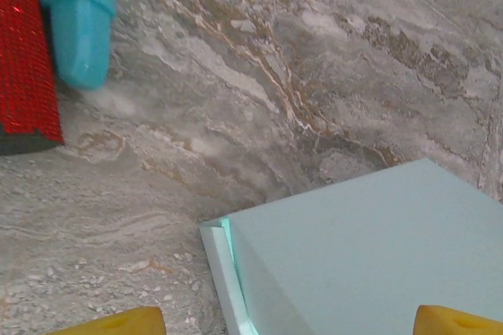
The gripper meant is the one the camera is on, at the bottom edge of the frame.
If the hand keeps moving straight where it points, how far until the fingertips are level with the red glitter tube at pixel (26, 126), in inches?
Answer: Approximately 2.6 in.
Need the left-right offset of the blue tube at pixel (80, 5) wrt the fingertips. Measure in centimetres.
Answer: About 9.4 cm left, I think.
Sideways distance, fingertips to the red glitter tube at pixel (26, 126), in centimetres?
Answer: Just about 10.4 cm left.
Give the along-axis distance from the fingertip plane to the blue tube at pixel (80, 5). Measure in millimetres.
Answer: 108 mm forward.
